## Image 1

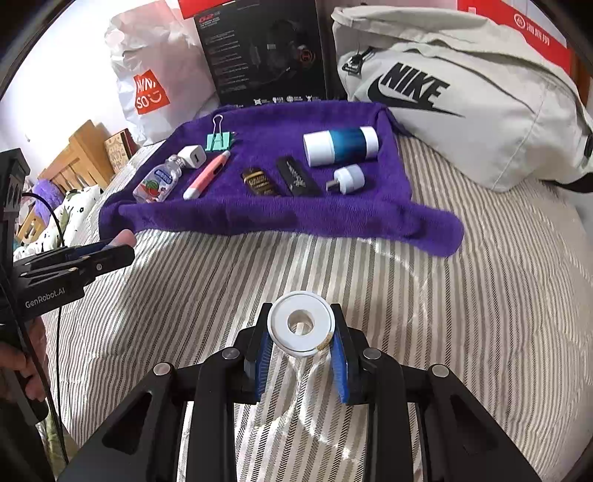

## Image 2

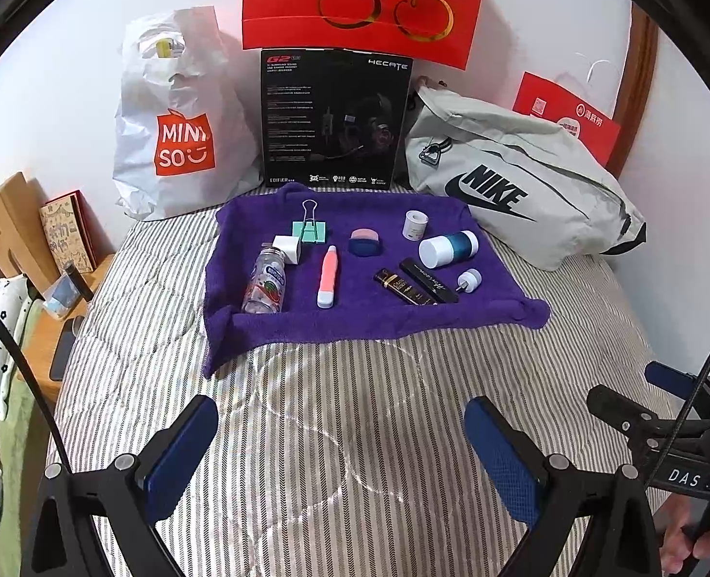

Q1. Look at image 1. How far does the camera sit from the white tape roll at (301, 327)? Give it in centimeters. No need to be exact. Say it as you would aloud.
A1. Eleven centimetres

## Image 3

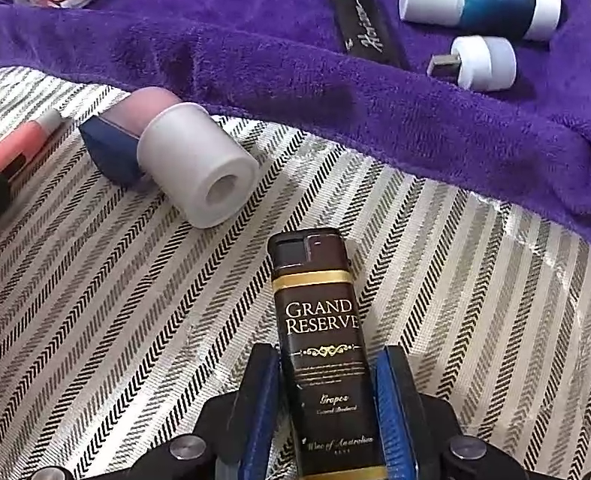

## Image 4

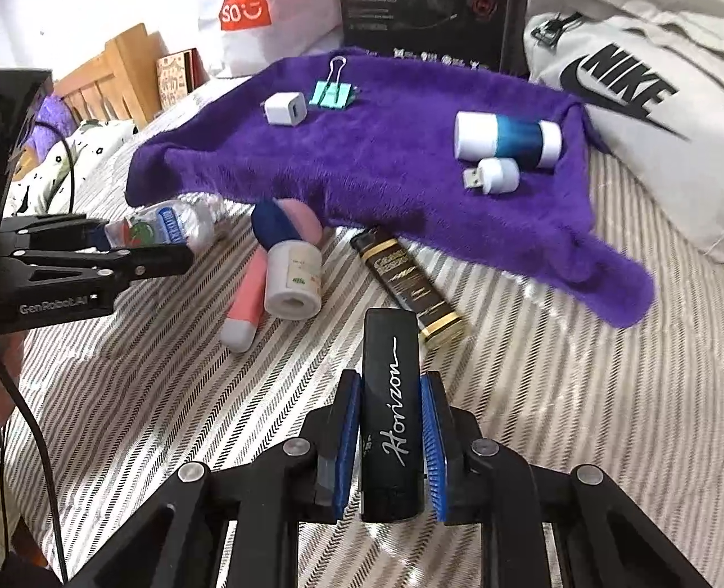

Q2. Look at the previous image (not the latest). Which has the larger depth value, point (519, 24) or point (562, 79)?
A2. Point (519, 24)

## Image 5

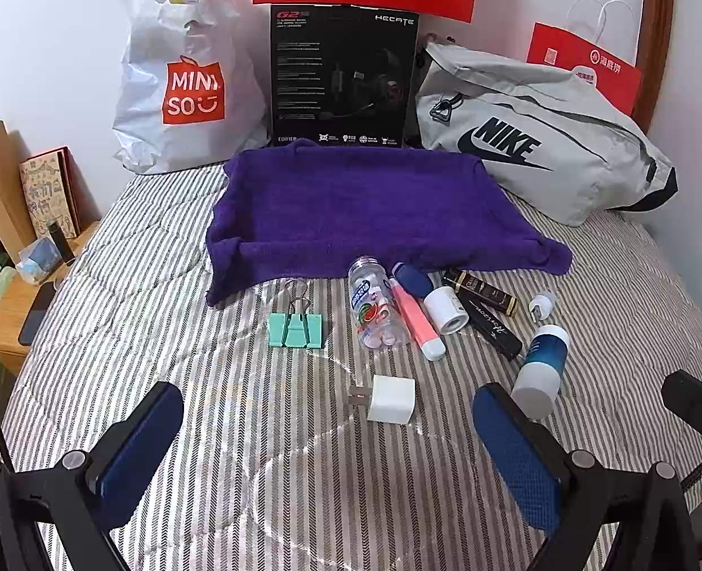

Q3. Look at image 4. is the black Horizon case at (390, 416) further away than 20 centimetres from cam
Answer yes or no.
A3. No

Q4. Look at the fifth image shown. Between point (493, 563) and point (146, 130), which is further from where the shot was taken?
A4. Point (146, 130)

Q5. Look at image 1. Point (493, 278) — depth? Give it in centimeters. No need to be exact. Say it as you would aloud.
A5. Fourteen centimetres

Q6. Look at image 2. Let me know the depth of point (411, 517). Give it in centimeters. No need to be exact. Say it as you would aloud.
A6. Eighteen centimetres

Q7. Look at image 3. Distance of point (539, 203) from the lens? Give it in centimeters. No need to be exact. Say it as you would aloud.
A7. Fourteen centimetres

